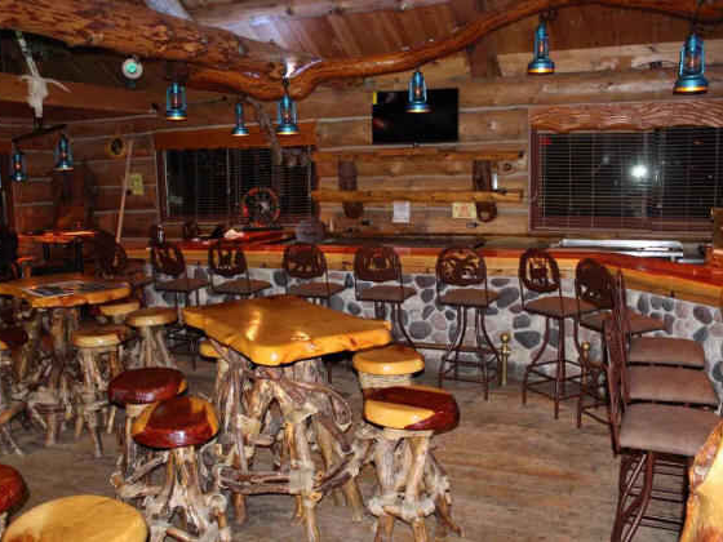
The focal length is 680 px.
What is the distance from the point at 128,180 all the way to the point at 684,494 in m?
8.40

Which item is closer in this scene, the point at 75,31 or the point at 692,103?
the point at 75,31

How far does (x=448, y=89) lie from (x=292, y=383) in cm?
505

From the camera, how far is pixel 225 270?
5.76 metres

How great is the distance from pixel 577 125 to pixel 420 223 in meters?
2.02

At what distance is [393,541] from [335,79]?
5111 mm

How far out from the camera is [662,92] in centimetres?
667

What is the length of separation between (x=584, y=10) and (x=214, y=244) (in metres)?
4.07

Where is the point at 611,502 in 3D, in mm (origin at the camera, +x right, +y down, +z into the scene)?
(1262, 1170, 3416)

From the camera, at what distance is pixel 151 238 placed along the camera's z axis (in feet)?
24.7

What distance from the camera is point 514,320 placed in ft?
18.4

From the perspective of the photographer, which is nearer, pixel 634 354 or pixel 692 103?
pixel 634 354

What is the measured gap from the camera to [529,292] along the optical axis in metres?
5.55

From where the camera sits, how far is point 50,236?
28.8 feet

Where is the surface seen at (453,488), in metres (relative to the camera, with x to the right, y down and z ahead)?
(0.49, 1.16, 3.61)

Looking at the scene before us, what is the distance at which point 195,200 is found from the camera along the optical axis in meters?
9.42

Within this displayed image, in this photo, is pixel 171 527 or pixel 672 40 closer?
pixel 171 527

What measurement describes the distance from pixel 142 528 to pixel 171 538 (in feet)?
4.88

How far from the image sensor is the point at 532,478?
372cm

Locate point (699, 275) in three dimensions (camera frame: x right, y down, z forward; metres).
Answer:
(2.11, 0.03, 4.21)

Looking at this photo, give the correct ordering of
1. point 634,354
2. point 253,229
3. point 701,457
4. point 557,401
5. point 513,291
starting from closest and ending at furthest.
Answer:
point 701,457, point 634,354, point 557,401, point 513,291, point 253,229

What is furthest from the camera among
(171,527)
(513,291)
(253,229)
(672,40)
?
(253,229)

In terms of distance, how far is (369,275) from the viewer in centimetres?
526
